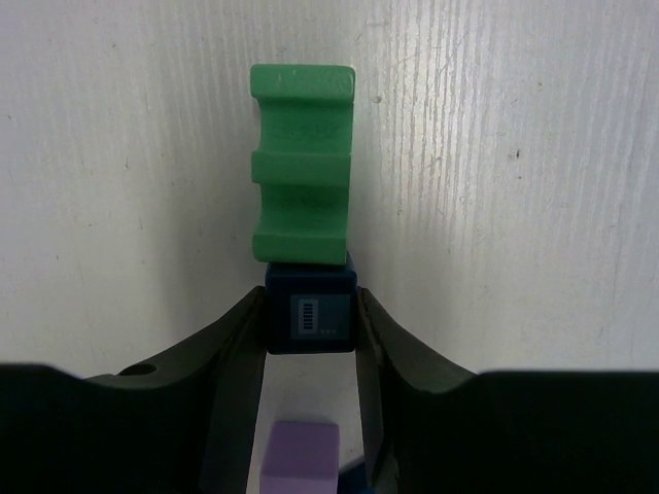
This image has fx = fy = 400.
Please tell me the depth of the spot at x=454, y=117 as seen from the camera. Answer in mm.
The camera is 142 millimeters from the spot at x=454, y=117.
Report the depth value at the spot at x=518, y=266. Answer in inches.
6.1 inches, roughly.
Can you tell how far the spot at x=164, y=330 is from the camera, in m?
Estimated at 0.171 meters.
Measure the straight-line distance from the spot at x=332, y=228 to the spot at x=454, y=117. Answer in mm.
About 61 millimeters apart.
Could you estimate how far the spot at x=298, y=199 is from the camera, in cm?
Somewhere near 12.8 centimeters.
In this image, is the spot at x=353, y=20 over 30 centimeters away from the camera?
no
